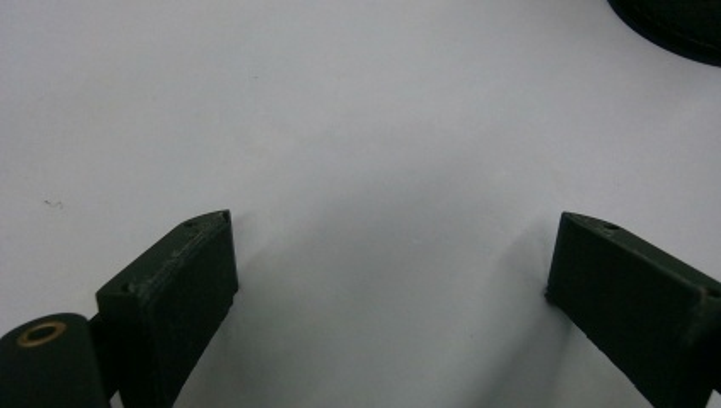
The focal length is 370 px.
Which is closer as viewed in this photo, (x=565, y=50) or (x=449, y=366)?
(x=449, y=366)

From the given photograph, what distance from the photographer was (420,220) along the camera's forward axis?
11.3 cm

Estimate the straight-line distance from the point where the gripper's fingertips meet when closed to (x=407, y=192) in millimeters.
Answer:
13

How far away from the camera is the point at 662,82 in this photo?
13.7 centimetres

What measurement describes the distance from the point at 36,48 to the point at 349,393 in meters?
0.17

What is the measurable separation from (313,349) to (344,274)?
21 millimetres

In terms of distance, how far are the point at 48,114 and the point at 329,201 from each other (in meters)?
0.11

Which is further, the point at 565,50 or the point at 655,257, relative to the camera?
the point at 565,50

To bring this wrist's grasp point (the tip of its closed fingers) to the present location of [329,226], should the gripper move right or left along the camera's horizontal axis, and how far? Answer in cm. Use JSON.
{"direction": "left", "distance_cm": 1.9}

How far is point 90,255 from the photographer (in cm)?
10.7

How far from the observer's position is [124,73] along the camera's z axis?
13.9 centimetres

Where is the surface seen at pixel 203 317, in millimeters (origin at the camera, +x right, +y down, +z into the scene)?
(-31, 22, 73)

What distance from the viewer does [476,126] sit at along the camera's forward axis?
0.13 metres

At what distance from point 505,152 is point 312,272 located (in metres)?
0.07

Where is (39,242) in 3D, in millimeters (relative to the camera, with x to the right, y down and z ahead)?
(-96, 11, 109)

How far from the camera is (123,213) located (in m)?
0.11

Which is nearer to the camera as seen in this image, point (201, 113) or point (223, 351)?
point (223, 351)

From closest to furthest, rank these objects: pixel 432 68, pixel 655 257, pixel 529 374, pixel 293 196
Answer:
pixel 655 257
pixel 529 374
pixel 293 196
pixel 432 68

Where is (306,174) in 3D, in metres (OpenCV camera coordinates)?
(-0.017, -0.010, 0.120)

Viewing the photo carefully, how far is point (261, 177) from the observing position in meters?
0.12

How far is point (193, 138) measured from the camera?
0.13 m

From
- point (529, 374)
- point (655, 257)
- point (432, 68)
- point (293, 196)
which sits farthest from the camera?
point (432, 68)

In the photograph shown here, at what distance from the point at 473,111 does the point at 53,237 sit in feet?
0.46

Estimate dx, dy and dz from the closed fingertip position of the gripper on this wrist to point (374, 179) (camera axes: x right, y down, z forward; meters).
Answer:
(-0.005, -0.015, 0.006)

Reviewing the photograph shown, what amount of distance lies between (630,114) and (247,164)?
13.5 centimetres

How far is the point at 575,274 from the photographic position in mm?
80

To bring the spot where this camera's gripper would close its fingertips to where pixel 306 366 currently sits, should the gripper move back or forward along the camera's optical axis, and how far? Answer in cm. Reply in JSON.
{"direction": "back", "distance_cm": 1.9}
